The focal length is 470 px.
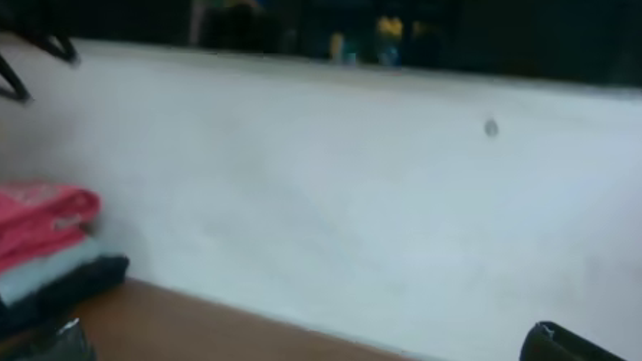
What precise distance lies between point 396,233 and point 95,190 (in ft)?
1.703

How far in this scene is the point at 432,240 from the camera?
63.5 centimetres

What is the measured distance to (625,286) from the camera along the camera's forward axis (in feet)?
1.882

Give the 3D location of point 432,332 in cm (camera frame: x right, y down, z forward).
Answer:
(15.3, 21.0, 65.2)

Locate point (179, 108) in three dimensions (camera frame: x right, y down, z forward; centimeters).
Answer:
(-22.4, -11.4, 72.8)

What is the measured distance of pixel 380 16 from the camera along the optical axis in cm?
63.7

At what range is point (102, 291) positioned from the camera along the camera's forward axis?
2.391ft

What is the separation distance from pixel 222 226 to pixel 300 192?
0.470ft

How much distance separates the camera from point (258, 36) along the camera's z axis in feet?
2.265

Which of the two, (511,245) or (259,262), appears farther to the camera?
(259,262)

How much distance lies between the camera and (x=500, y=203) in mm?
604

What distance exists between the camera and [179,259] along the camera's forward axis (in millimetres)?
761

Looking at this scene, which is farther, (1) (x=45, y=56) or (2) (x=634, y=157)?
(1) (x=45, y=56)

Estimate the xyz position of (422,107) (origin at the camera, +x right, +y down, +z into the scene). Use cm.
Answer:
(13.3, -9.7, 61.8)

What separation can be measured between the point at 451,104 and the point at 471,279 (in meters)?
0.233

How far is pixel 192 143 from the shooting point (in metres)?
0.728

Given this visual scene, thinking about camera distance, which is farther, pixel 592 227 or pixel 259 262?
pixel 259 262

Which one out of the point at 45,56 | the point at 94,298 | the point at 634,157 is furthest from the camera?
the point at 45,56

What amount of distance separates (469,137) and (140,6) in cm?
55.1

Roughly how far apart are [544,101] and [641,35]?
12.9 cm

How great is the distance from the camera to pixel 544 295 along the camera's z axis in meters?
0.602

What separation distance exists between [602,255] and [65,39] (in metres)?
0.654

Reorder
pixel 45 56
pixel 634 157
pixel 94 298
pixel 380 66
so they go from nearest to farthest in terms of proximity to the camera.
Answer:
pixel 634 157
pixel 380 66
pixel 94 298
pixel 45 56
